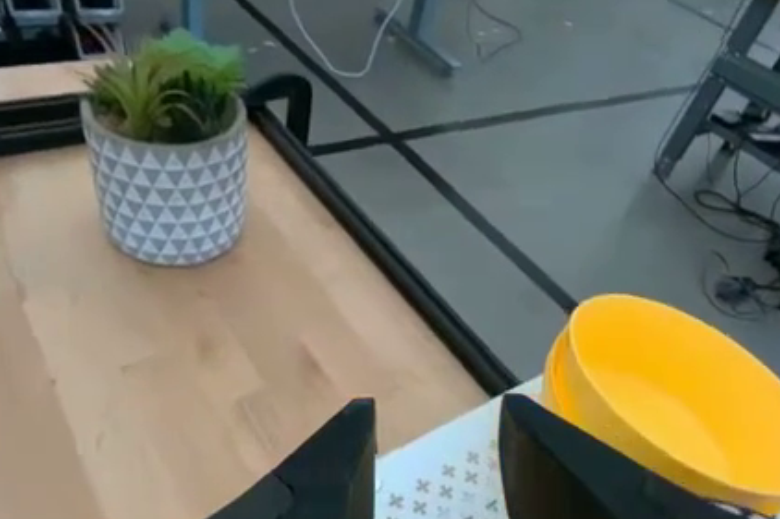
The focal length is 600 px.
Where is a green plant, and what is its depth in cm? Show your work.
Position in the image: (163, 91)
Endpoints: (89, 86), (241, 86)
Size in pixels = 241 - 89 = 152 px
Actual size ≈ 11.7 cm
Depth = focal length × actual size / size in pixels = 600 × 11.7 / 152 = 46.2 cm
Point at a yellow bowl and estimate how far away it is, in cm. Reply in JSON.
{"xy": [657, 385], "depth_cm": 32.9}
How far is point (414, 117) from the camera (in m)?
2.600
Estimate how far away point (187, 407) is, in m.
0.443
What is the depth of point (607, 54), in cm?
354.2
